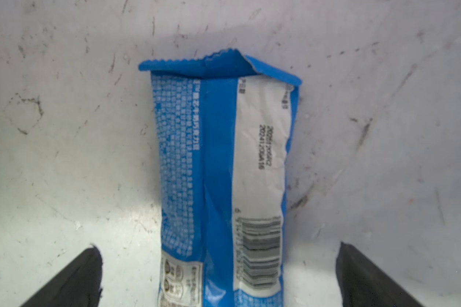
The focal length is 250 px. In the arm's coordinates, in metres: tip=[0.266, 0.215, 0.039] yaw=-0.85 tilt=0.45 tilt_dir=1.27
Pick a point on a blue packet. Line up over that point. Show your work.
Blue packet: pixel (225, 101)
Where the gripper would land: (217, 245)
Error right in the image ~ 0.004 m
Error up in the image ~ 0.056 m
Image right, in the arm's axes = (cos(yaw), sin(yaw)) = (cos(-0.85), sin(-0.85)) = (0.660, -0.751)
Image up, in the arm's axes = (-sin(yaw), cos(yaw)) = (0.751, 0.660)
Move = error right * image right + error up * image up = 0.004 * (0.660, -0.751) + 0.056 * (0.751, 0.660) = (0.045, 0.034) m
New position = tip + move = (0.266, 0.215) + (0.045, 0.034) = (0.311, 0.249) m
Distance to move = sqrt(0.045**2 + 0.034**2) = 0.056 m
Lined up before the move (within 0.02 m)? 0.056 >= 0.02, so no
